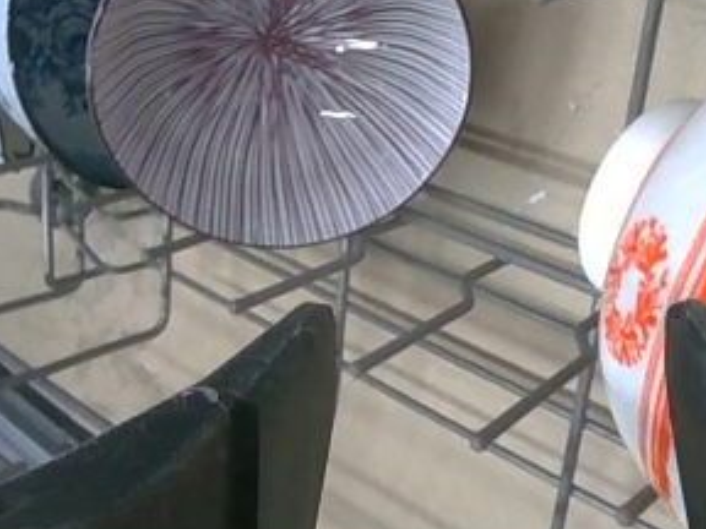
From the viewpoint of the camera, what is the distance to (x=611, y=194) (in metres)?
0.194

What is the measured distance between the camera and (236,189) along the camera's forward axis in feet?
1.064

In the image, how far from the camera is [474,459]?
0.392m

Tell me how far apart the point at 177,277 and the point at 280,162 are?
188 millimetres

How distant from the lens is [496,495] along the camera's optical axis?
1.270ft

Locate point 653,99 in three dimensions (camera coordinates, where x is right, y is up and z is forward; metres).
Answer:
(0.097, 0.053, 0.300)

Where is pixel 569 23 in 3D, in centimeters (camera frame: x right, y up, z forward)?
(7.3, 8.2, 31.6)

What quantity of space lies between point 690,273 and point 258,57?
0.212 metres

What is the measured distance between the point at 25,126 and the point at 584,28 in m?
0.184

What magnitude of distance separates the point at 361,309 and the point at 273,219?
102 millimetres

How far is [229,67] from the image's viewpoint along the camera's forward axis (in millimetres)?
328

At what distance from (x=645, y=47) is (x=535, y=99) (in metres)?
0.066

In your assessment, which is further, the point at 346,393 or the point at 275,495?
the point at 346,393

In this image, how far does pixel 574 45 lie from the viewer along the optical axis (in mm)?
316

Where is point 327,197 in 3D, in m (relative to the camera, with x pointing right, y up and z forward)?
(-0.008, 0.023, 0.328)

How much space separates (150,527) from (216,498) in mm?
15

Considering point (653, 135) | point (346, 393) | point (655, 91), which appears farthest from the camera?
point (346, 393)

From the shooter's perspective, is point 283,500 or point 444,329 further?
point 444,329

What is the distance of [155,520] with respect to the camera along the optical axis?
3.10 inches

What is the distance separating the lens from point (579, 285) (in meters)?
0.331

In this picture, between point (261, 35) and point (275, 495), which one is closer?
point (275, 495)

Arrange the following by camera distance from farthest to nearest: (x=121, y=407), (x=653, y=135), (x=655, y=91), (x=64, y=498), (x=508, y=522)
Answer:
(x=121, y=407)
(x=508, y=522)
(x=655, y=91)
(x=653, y=135)
(x=64, y=498)

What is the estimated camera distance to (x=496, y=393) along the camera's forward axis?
37.5 cm
